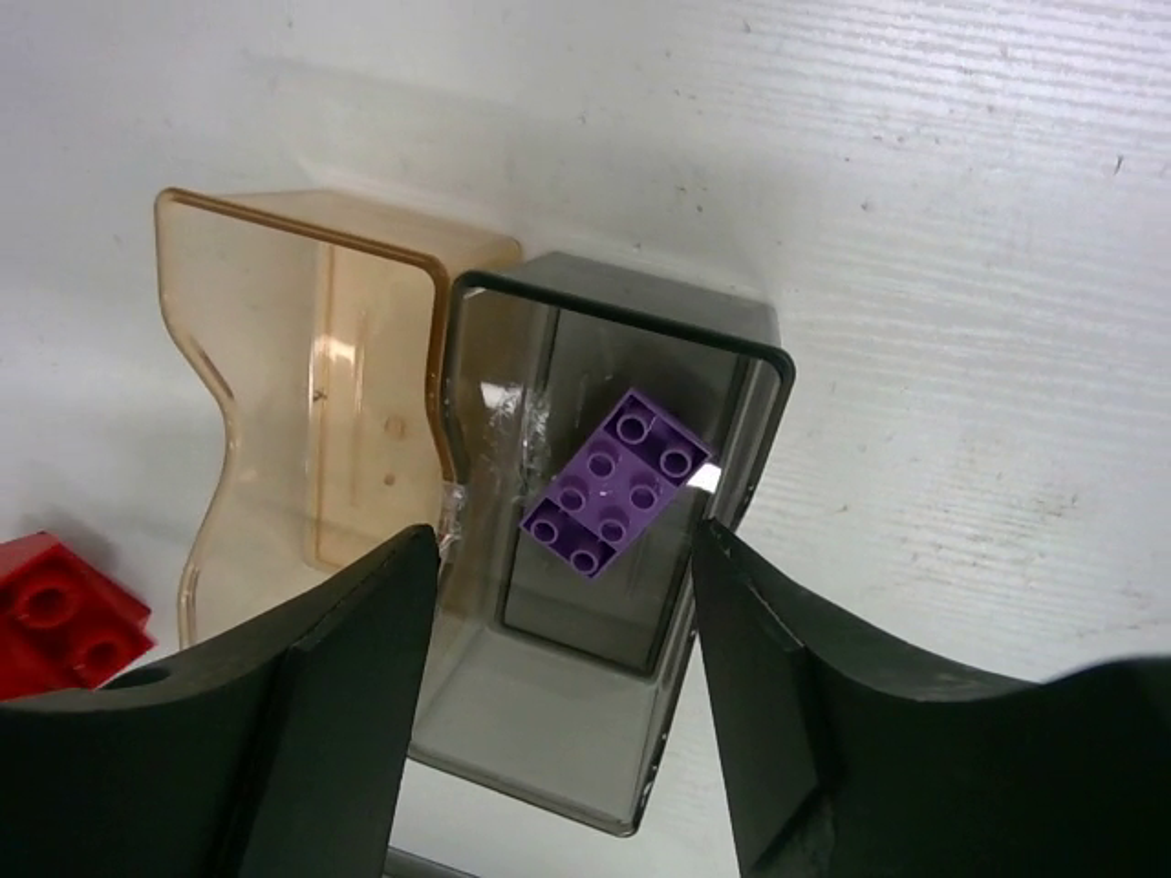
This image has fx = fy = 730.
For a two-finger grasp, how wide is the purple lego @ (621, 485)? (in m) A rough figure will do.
0.03 metres
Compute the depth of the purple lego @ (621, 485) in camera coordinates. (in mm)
219 millimetres
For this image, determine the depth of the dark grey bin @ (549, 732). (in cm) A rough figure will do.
25 centimetres
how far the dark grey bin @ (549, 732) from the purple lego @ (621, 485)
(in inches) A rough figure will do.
4 inches
